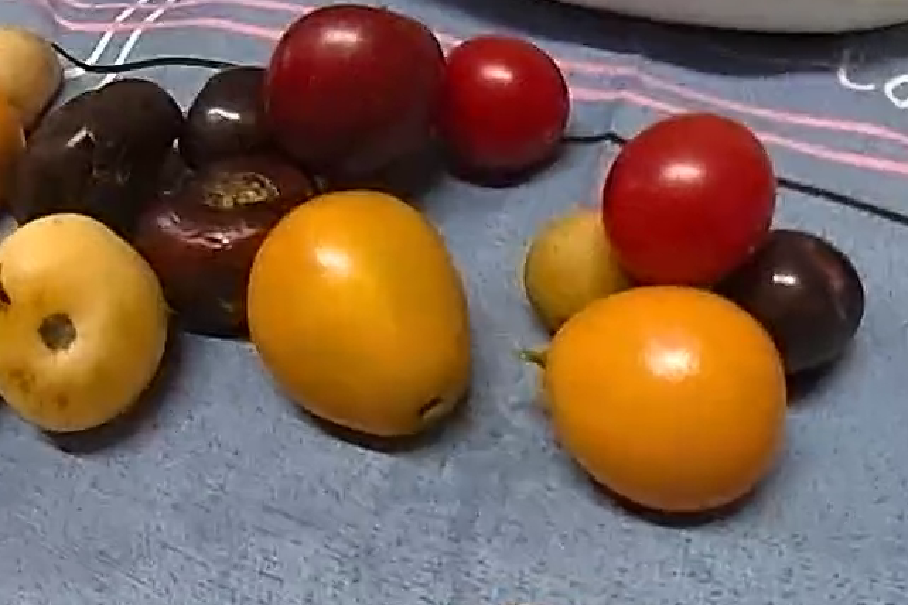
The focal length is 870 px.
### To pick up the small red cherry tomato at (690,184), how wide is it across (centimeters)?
Around 2.8 cm.

